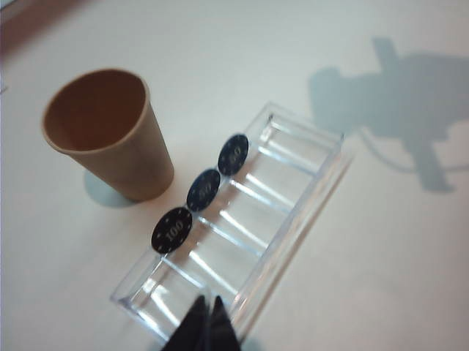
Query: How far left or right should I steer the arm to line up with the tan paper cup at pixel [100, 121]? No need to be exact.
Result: 0.10 m left
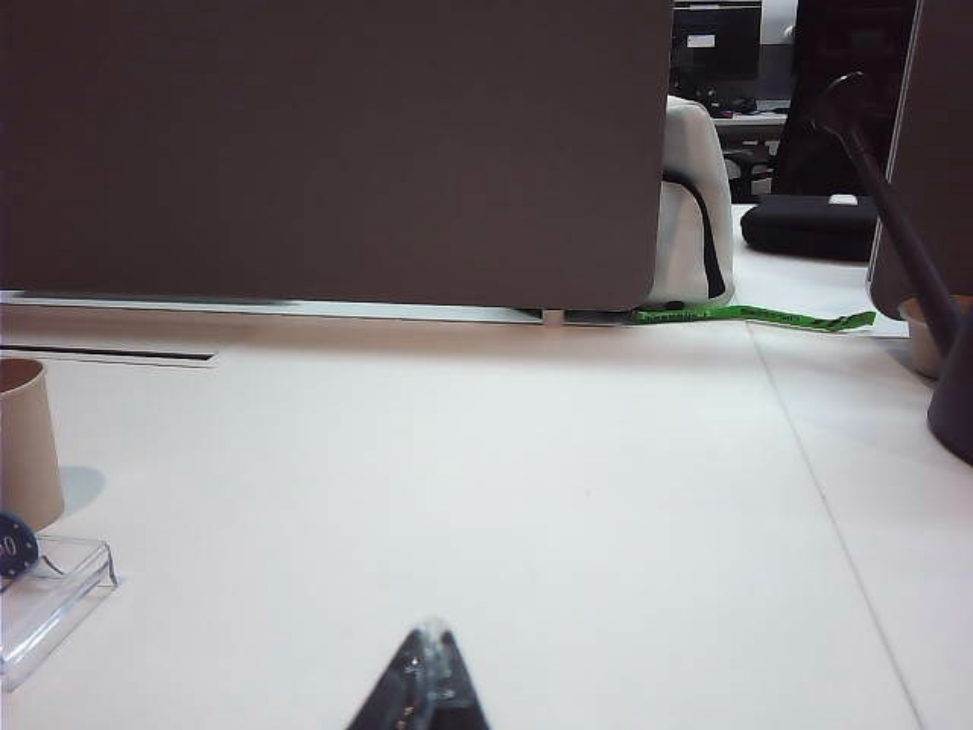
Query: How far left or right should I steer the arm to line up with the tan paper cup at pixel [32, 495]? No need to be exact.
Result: 0.28 m left
